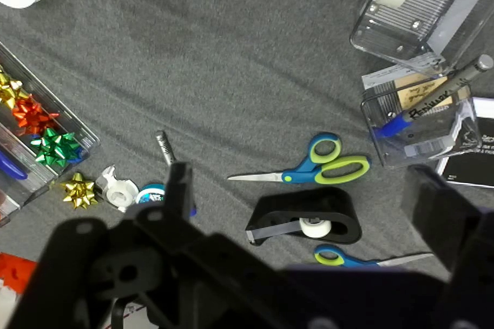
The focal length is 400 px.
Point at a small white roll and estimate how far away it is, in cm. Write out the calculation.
Pixel: (315, 226)
Edge pixels: (301, 227), (331, 229)
Size in the image = sqrt((331 - 301)^2 + (229 - 227)^2) = 30 px
True size ≈ 4.1 cm
Distance = focal length * true size / size in the image = 400 * 4.1 / 30 = 54.7 cm
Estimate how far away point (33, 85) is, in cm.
59.1
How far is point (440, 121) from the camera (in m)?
0.477
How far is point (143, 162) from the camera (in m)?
0.643
